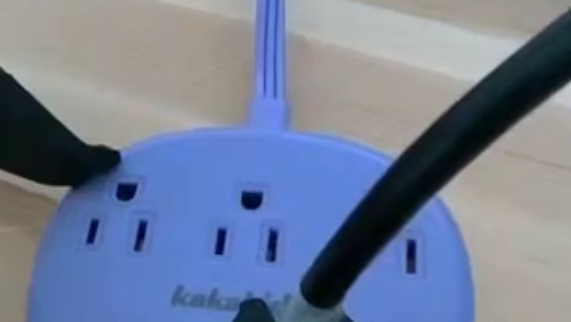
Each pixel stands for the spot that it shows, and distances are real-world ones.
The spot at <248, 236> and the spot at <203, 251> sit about 11 millimeters from each other.
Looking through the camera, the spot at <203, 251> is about 137 millimeters away.
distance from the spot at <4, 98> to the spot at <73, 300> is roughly 46 millimeters
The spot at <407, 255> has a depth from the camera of 136 millimeters.
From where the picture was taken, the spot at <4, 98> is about 128 millimeters away.
